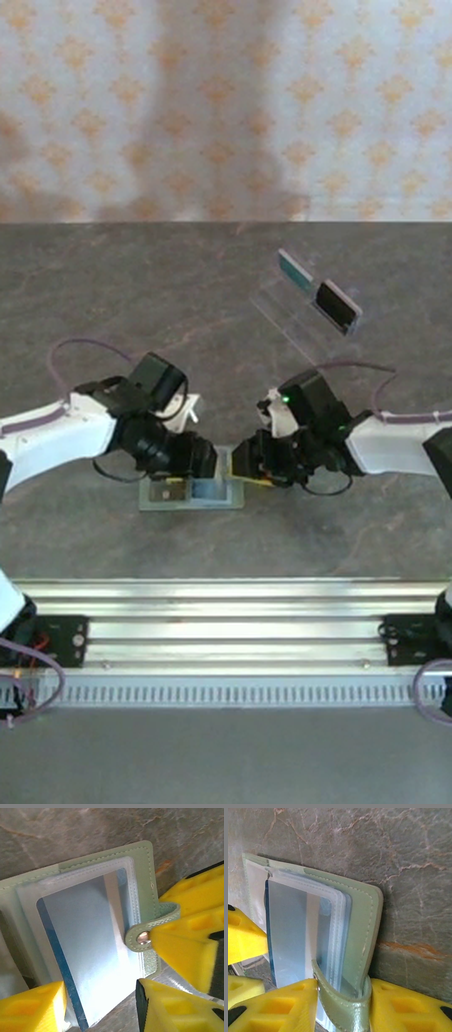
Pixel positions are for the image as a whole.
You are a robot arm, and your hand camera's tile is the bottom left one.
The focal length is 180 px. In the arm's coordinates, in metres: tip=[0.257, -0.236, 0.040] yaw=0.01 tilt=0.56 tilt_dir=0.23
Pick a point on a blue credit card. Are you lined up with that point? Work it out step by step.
Blue credit card: at (93, 948)
Going straight down, the gripper lands at: (87, 972)
Gap right in the image ≈ 0.005 m
Gap up in the image ≈ 0.013 m
Image right, in the arm's axes = (cos(yaw), sin(yaw)) = (cos(0.01), sin(0.01)) = (1.000, 0.010)
Image up, in the arm's axes = (-sin(yaw), cos(yaw)) = (-0.010, 1.000)
Move = gap right · image right + gap up · image up = 0.005 · (1.000, 0.010) + 0.013 · (-0.010, 1.000) = (0.005, 0.013) m
Goal = tip + move = (0.257, -0.236) + (0.005, 0.013) = (0.262, -0.223) m
Distance to move = √(0.005² + 0.013²) = 0.014 m
Lined up (within 0.02 m)? 0.014 < 0.02, so yes
